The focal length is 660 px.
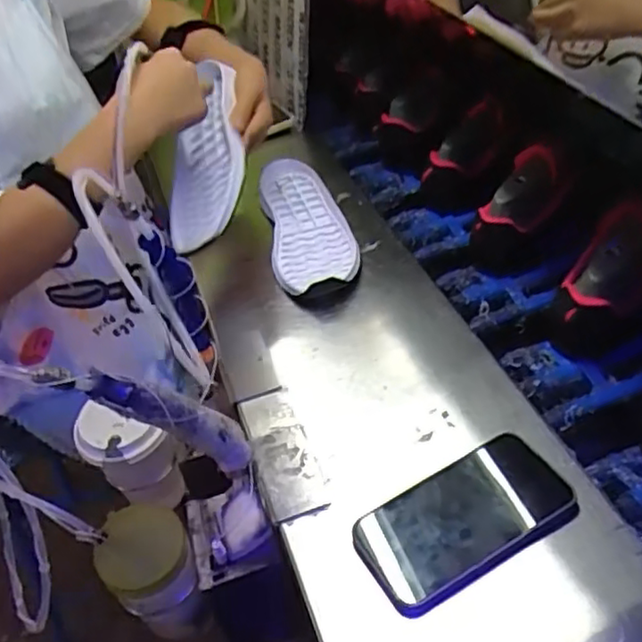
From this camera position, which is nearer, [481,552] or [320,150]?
[481,552]

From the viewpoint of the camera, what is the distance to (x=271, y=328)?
2.398 feet

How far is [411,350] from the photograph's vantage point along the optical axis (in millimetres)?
673

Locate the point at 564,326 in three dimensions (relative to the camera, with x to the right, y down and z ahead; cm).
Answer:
(25.5, 0.6, 69.1)

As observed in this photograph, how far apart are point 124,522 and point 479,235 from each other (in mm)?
490

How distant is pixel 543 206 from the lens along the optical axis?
73.3cm

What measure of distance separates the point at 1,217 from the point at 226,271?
491 mm

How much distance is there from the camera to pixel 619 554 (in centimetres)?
48.6

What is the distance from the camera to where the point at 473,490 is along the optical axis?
0.517 m

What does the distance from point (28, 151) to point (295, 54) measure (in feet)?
1.931

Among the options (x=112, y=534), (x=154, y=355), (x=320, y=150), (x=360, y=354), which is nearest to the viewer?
(x=112, y=534)

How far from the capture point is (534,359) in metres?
0.687

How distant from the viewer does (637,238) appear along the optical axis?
0.616 metres

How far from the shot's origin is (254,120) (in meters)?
0.805

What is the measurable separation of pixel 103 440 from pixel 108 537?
9.5cm

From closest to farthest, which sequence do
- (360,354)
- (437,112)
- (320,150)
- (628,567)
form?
(628,567) < (360,354) < (437,112) < (320,150)

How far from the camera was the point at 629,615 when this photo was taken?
0.465 metres

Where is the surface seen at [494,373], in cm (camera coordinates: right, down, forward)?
(16.4, 4.9, 62.6)

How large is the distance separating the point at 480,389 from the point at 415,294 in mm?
163

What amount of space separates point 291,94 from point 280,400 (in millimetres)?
686

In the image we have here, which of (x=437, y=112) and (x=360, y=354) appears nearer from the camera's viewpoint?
(x=360, y=354)

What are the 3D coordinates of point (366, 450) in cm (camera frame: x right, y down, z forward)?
(4.0, 11.3, 57.3)

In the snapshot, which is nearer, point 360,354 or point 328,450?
point 328,450
